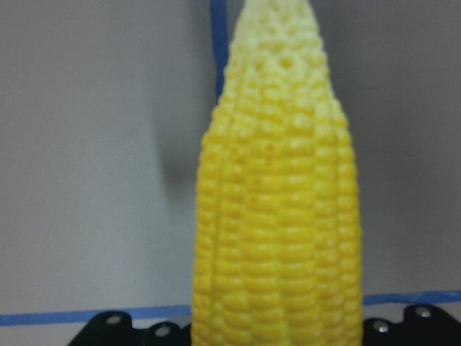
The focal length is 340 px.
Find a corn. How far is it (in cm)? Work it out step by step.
Position in the image: (277, 272)
Edge pixels: (198, 173), (356, 173)
Apparent size = 356 - 198 = 158 px
Physical size: about 5.2 cm
Distance = focal length * physical size / apparent size = 340 * 5.2 / 158 = 11.2 cm
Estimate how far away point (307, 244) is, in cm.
10.2
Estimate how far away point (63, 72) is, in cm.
21.5
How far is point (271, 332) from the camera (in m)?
0.10
